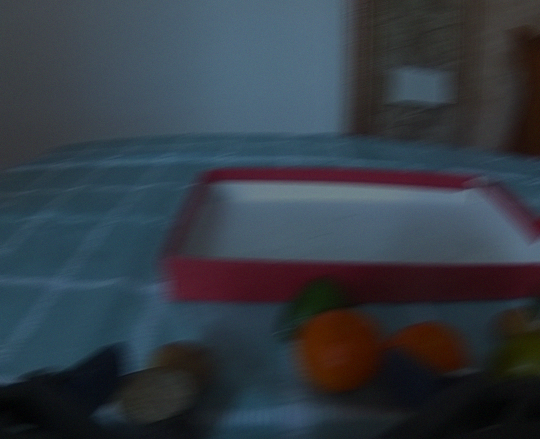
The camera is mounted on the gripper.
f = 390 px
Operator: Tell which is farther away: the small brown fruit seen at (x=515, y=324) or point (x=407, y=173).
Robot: point (x=407, y=173)
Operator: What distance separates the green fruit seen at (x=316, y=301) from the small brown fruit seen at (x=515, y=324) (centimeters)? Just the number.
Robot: 12.9
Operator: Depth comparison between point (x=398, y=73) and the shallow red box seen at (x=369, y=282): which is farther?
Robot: point (x=398, y=73)
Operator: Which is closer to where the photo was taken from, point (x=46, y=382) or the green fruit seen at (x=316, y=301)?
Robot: point (x=46, y=382)
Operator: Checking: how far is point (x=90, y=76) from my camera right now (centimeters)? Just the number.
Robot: 80.4
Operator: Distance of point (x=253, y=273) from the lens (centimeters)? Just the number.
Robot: 23.3
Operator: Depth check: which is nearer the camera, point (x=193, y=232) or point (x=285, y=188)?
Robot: point (x=193, y=232)
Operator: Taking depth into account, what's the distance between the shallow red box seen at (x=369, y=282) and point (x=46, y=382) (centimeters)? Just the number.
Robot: 19.7
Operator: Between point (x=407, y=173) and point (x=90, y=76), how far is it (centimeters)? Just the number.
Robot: 75.9
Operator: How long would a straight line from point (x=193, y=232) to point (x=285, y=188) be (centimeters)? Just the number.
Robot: 12.2
